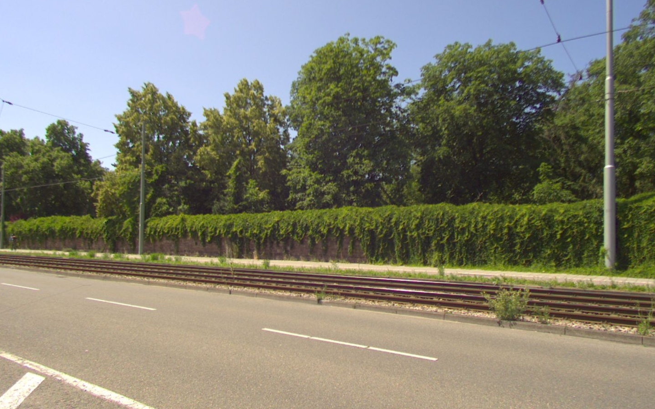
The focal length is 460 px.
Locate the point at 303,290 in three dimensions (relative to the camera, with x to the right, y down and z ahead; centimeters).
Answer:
(-68, 238, 1281)

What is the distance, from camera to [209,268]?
76.0 ft

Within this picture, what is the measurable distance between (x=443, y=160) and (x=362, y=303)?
716 inches

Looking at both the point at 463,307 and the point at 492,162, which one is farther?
the point at 492,162

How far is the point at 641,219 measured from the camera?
17231 mm

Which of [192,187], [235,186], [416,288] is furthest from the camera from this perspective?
[192,187]

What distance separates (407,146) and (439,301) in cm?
1888

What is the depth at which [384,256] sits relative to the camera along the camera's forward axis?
23.5 m

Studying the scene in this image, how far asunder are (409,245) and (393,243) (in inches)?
36.7

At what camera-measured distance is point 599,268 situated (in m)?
17.6

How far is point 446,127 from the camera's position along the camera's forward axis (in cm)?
2923

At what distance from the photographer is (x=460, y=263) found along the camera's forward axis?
2103cm

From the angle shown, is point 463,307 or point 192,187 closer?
point 463,307

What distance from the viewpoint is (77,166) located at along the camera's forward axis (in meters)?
66.3

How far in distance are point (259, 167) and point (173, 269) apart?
18.3m

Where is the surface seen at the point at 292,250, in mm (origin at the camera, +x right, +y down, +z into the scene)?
(-2144, 2665, 27194)

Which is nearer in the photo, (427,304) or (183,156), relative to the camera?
(427,304)

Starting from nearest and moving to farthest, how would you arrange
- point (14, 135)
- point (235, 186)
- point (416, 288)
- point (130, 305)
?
point (130, 305) → point (416, 288) → point (235, 186) → point (14, 135)

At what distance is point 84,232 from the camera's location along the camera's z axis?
41.7 metres

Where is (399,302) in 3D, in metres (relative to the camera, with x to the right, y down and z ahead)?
(1.73, 2.33, 11.09)

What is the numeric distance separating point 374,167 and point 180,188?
19179 mm

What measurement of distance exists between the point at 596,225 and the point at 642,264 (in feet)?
6.47

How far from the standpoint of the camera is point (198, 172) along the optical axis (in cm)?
4380
